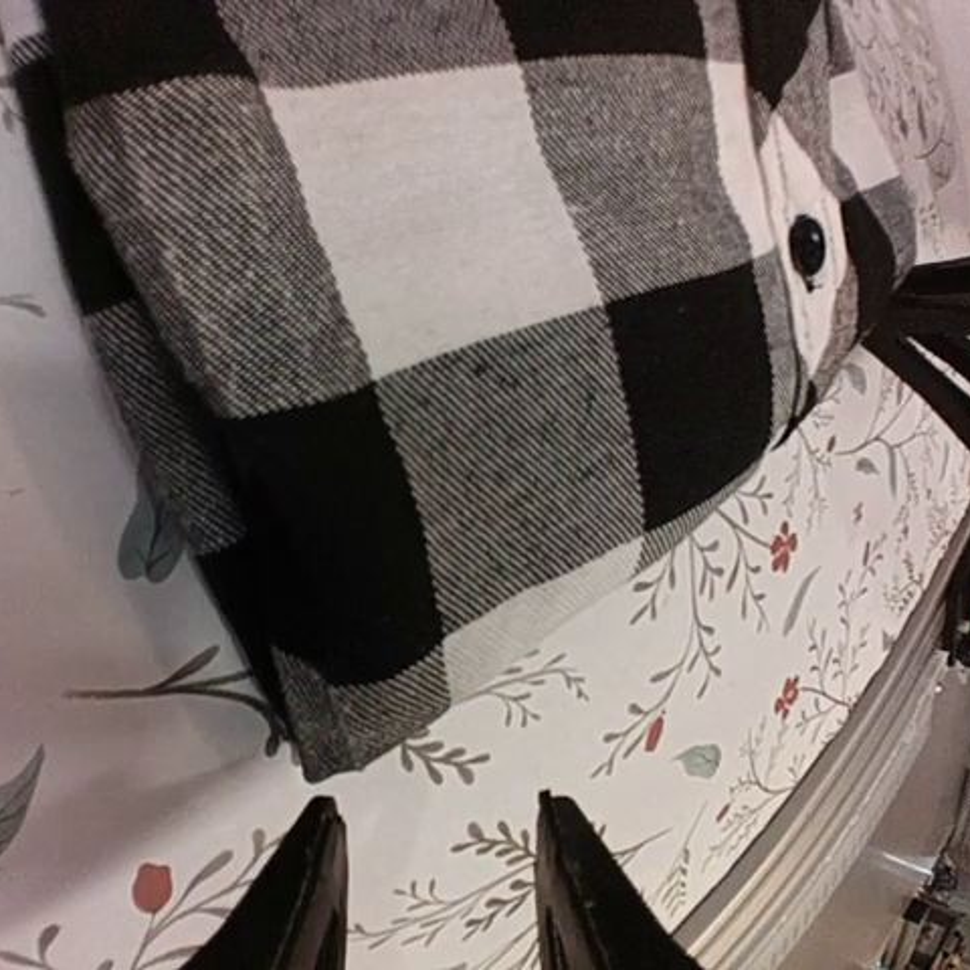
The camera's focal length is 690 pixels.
Query: Quick one: in the hand's frame, is the cloth located at (461, 292) up or down from the tool line, and how far? No need to be exact.
Result: 0.07 m up
Query: I need the approach-axis distance from the fingertips to the cloth located at (461, 292). No need to be exact.
Result: 0.03 m
